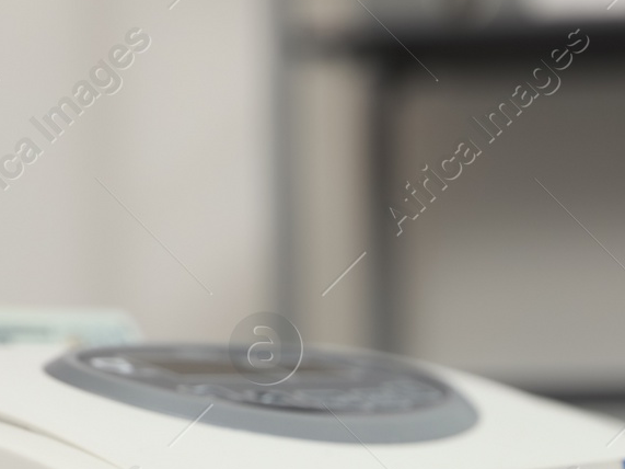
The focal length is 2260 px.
Has the gray display panel at <275, 390> got more than 40 cm of space between it and the camera? Reply YES or NO. -> YES
